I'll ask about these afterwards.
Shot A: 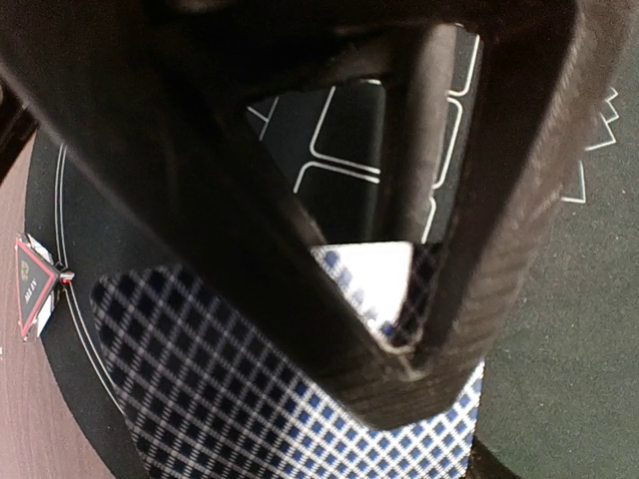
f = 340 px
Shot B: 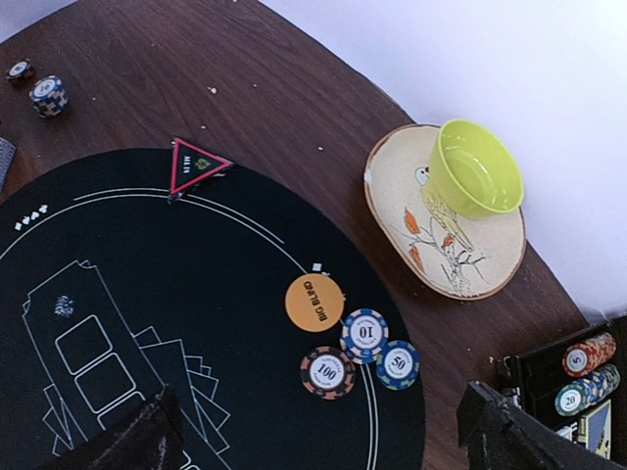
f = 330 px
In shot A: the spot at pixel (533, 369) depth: 8.9 cm.
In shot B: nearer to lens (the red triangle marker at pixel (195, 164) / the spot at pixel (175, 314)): The spot at pixel (175, 314).
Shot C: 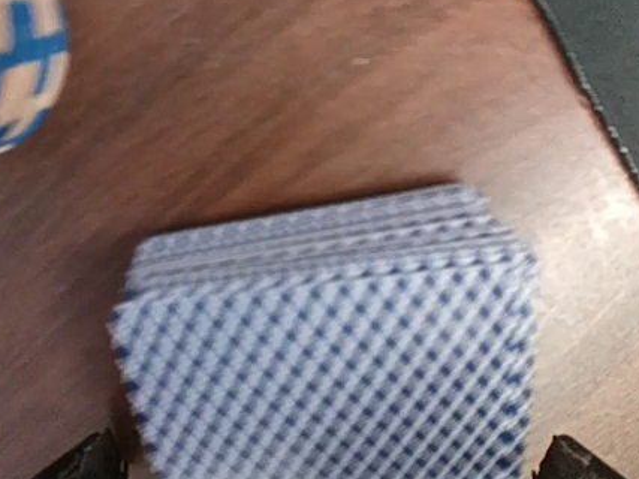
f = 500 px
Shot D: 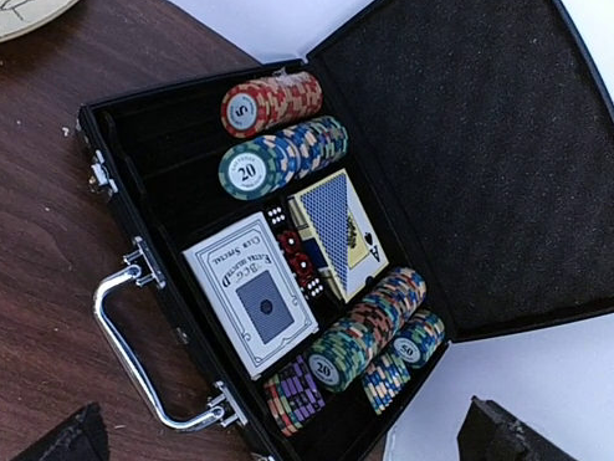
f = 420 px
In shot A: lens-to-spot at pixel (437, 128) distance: 6.8 cm.
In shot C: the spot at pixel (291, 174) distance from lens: 8.8 cm.
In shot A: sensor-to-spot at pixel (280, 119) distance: 11.6 cm.
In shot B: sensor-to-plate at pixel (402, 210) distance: 31.8 cm.
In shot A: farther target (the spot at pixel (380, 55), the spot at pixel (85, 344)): The spot at pixel (85, 344).
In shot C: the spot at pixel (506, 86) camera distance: 8.6 cm.
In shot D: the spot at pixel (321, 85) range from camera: 34.4 cm.
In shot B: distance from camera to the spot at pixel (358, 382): 25.3 cm.
